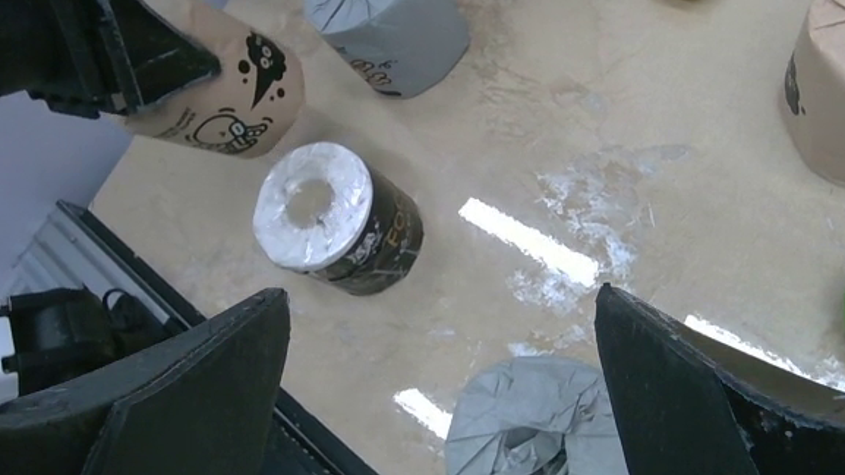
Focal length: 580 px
**If you subtract the horizontal image position of the tan roll near (841, 91) from that of the pale grey roll near (380, 0), measured from the left edge, is the result positive? Return JSON.**
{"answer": "no"}

**If a tag for the gripper must sit beside it facing the tan roll near (841, 91), should it go on the gripper's left or right side? Return JSON.**
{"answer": "right"}

